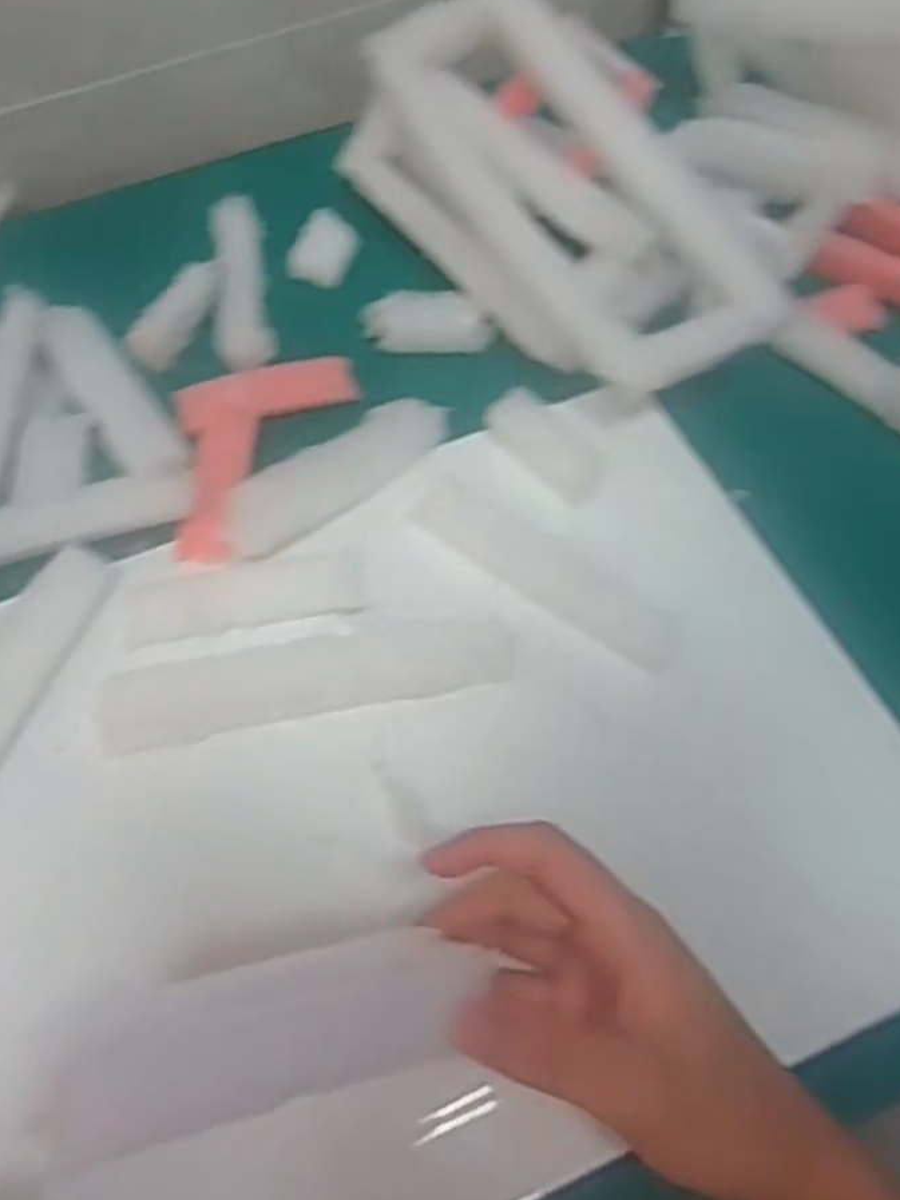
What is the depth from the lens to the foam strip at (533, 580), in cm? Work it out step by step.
Edge pixels: (423, 493), (669, 659)
Actual span across the view ≈ 13.9 cm
Apparent span = √((669 − 423)² + (659 − 493)²) = 297 px
Focal length ≈ 1000 px
Distance = focal length × actual span ÷ apparent span = 1000 × 13.9 ÷ 297 = 46.8 cm
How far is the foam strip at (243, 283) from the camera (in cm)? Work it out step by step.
Edge pixels: (226, 197), (248, 370)
Actual span across the view ≈ 10.2 cm
Apparent span = √((248 − 226)² + (370 − 197)²) = 174 px
Distance = focal length × actual span ÷ apparent span = 1000 × 10.2 ÷ 174 = 58.6 cm
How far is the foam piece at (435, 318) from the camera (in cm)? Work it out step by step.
Edge pixels: (361, 322), (489, 323)
Actual span across the view ≈ 7.2 cm
Apparent span = √((489 − 361)² + (323 − 322)²) = 128 px
Distance = focal length × actual span ÷ apparent span = 1000 × 7.2 ÷ 128 = 56.2 cm
